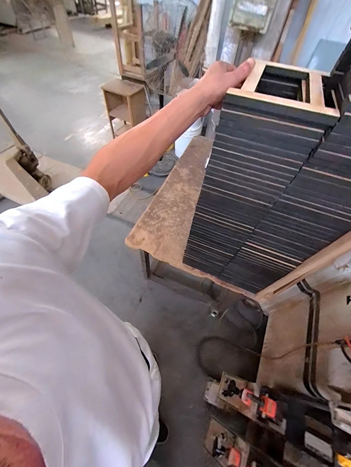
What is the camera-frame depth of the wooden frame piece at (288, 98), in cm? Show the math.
Opposite edges: (227, 92), (340, 114)
Actual size parallel to the image plane ≈ 22.8 cm
Size in pixels = √((340 - 227)² + (114 - 92)²) = 115 px
Focal length ≈ 190 px
Depth = focal length × actual size / size in pixels = 190 × 22.8 / 115 = 37.7 cm
